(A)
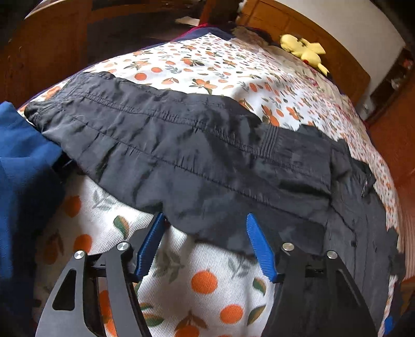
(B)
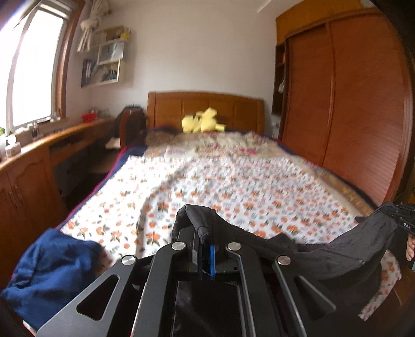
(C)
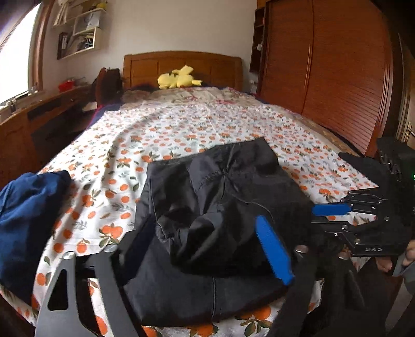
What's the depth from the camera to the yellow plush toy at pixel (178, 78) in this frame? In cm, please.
150.2 centimetres
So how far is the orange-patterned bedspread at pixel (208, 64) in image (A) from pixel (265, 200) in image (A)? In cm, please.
34.9 centimetres
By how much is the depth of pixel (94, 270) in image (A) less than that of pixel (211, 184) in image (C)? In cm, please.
18.6 centimetres
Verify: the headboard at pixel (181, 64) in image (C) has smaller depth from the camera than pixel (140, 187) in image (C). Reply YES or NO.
NO
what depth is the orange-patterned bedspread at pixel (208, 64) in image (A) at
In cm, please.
32.6 centimetres
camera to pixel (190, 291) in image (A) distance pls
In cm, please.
9.9 centimetres
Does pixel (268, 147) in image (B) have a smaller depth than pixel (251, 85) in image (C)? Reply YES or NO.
YES
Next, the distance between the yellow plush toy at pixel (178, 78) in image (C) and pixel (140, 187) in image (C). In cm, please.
158.0 centimetres
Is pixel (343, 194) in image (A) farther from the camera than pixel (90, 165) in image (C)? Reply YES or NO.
NO
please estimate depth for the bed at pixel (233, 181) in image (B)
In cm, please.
84.0 centimetres
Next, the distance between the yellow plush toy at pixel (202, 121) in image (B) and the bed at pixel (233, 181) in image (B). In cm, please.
109.0 centimetres
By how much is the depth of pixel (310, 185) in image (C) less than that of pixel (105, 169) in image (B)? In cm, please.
66.1 centimetres
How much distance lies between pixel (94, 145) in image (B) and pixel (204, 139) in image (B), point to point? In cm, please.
115.0 centimetres
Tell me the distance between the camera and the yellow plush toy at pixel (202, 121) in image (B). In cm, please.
171.3 centimetres
